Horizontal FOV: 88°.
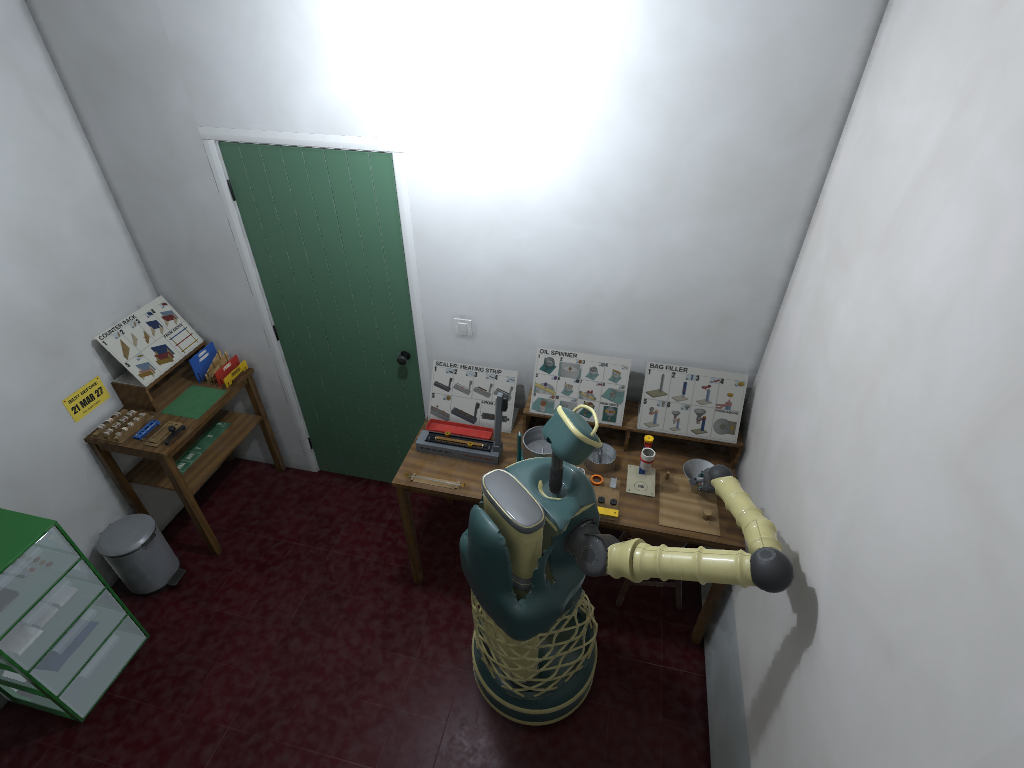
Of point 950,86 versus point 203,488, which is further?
point 203,488

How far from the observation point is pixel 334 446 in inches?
128.74

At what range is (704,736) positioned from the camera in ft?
7.416

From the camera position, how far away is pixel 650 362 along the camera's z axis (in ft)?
7.636

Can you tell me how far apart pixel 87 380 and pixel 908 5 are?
336.4 centimetres

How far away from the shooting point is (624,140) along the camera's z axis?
1871 millimetres

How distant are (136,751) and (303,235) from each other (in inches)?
89.89

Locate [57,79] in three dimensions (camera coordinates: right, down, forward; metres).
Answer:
(-1.873, -1.255, 2.202)

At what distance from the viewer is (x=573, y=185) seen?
6.569ft

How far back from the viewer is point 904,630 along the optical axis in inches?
40.37

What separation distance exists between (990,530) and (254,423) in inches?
125.28

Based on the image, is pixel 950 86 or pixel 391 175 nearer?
pixel 950 86

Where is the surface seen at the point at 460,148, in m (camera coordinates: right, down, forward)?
(-0.194, -0.888, 2.014)

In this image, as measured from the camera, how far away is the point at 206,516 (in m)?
3.161

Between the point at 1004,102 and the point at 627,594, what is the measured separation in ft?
7.995

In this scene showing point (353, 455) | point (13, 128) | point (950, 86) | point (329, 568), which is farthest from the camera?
point (353, 455)

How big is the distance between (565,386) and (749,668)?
1.268m

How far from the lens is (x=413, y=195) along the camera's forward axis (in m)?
2.168

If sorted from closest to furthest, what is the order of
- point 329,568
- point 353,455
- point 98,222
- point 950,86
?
point 950,86, point 98,222, point 329,568, point 353,455

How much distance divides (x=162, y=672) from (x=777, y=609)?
2.636 meters

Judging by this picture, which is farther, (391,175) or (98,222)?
(98,222)

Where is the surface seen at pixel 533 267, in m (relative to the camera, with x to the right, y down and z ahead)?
(0.090, -0.488, 2.239)

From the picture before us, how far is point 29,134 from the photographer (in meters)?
2.130
